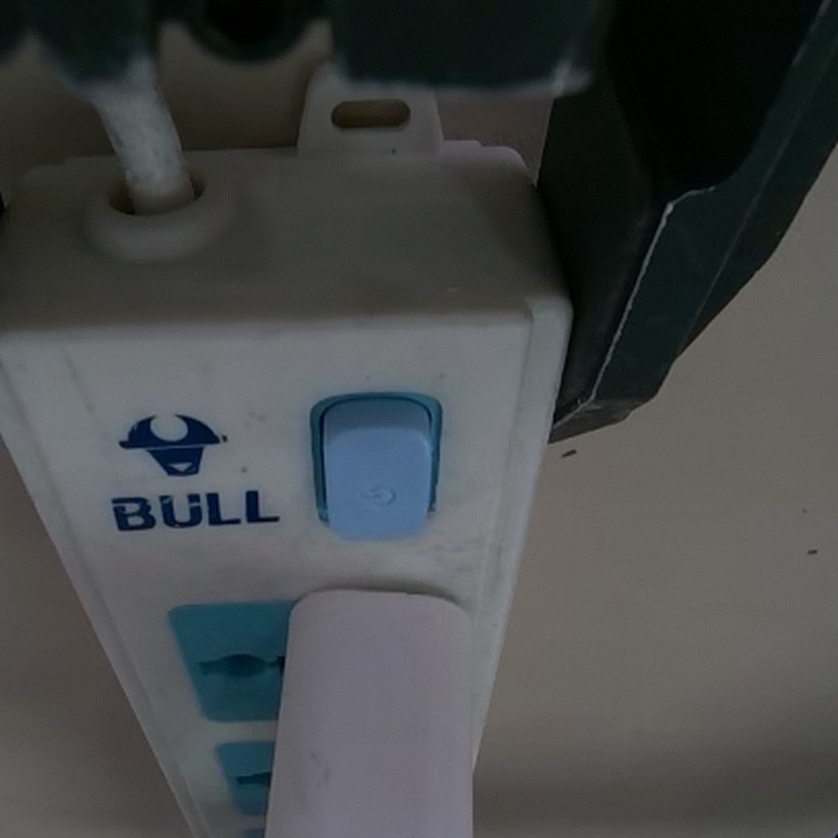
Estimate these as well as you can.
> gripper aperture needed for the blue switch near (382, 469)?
Maybe 1.2 cm.
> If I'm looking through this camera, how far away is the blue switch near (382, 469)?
Its depth is about 7.8 cm.
